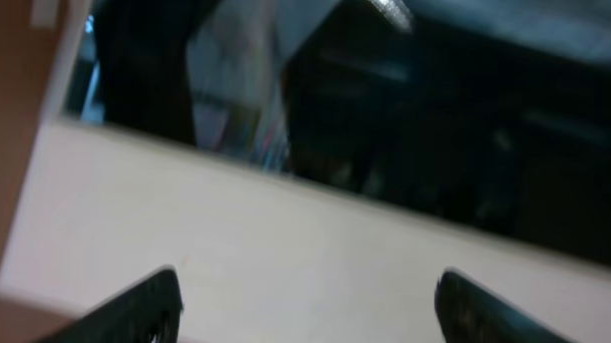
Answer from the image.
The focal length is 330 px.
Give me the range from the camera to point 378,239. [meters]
0.650m
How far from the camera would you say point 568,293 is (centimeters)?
64.3cm
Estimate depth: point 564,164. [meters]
0.663m
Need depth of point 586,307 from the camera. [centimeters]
64.3cm
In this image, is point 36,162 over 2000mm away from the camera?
no
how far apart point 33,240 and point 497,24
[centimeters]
104.8cm
